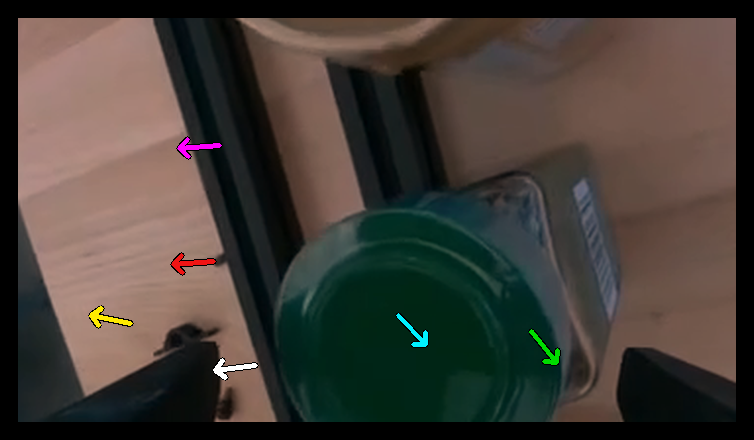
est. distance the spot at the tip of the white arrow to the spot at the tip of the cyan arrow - 0.037 m
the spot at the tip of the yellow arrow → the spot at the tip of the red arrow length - 0.059 m
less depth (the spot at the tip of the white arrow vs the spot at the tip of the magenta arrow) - the spot at the tip of the white arrow
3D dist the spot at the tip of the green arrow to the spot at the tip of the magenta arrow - 0.192 m
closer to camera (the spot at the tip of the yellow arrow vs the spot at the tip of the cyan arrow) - the spot at the tip of the cyan arrow
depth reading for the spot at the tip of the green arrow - 0.093 m
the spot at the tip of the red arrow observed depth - 0.258 m
